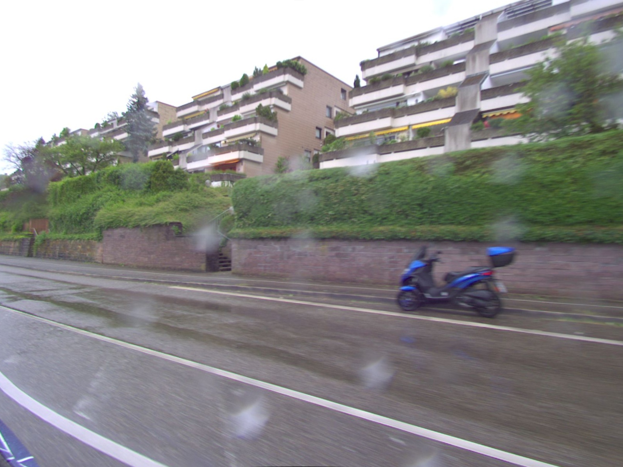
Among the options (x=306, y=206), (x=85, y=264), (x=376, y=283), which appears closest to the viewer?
(x=376, y=283)

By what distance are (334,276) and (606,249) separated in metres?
6.96

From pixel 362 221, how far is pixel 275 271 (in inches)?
146

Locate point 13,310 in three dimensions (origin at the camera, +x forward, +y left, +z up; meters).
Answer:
(8.00, 6.26, -1.58)

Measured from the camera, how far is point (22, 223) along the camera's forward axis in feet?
112

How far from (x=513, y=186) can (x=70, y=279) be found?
49.9 feet

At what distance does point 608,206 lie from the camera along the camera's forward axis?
28.7 feet

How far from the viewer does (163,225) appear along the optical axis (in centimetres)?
1759

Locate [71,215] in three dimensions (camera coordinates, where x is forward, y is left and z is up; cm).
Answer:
(2560, 1605, 116)

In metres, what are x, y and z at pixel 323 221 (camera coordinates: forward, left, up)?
(12.76, -0.39, 0.39)

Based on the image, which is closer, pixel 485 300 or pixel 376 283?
pixel 485 300

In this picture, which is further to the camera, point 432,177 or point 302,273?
point 302,273

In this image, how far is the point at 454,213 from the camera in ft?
34.7

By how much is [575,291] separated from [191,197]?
56.4ft

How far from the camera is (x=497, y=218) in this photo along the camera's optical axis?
10.0 m

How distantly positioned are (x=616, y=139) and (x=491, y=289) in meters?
4.93

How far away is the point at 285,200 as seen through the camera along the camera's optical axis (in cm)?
1354

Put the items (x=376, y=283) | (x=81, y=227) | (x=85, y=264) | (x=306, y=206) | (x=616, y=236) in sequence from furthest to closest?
1. (x=81, y=227)
2. (x=85, y=264)
3. (x=306, y=206)
4. (x=376, y=283)
5. (x=616, y=236)

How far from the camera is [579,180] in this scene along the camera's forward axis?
29.4 ft

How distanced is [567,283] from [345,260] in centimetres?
579

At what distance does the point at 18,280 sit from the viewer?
14.8 metres

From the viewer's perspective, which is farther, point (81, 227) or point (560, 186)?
point (81, 227)

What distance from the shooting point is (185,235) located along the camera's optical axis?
1647cm
